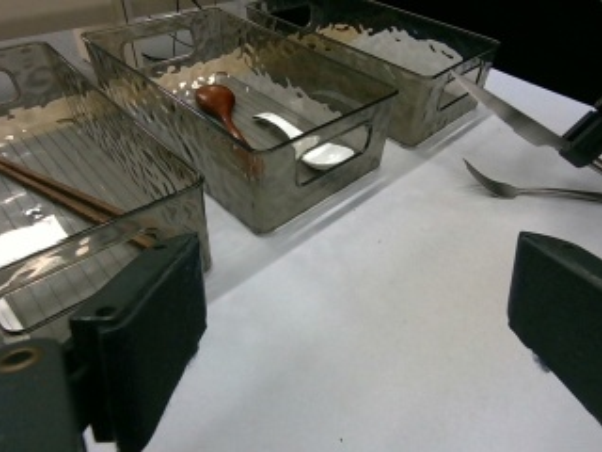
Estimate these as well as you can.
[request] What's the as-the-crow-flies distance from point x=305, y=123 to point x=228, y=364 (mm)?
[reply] 275
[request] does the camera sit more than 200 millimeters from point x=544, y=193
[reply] Yes
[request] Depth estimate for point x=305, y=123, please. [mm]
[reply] 432
